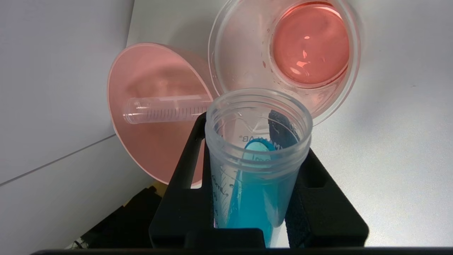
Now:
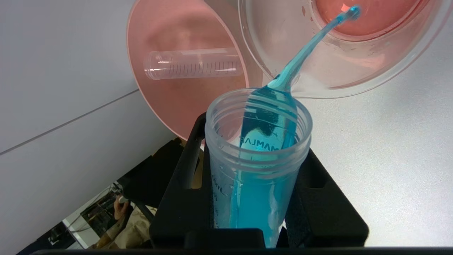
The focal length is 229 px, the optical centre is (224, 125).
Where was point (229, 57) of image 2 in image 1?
[203, 103]
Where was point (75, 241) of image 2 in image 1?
out of view
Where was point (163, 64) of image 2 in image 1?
[141, 110]
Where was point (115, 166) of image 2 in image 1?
[83, 217]
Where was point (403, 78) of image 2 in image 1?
[350, 118]
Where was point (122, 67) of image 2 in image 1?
[99, 113]
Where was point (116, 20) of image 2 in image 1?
[98, 70]
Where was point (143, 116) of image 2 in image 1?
[118, 162]
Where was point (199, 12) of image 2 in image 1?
[176, 64]
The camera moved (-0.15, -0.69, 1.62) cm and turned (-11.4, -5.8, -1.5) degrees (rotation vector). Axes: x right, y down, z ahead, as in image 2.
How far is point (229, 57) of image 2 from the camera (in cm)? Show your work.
Same point in image 1: (203, 103)
Lens distortion: small
Without the rotation = (203, 103) rotated by (11.4, 5.8, 1.5) degrees = (227, 55)
Parallax in x = 227 - 229 = -2 px, too small to triangulate
Depth by eye: about 23.1 cm
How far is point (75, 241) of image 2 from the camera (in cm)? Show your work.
Same point in image 1: out of view, so can't triangulate
Depth by eye: about 179.1 cm
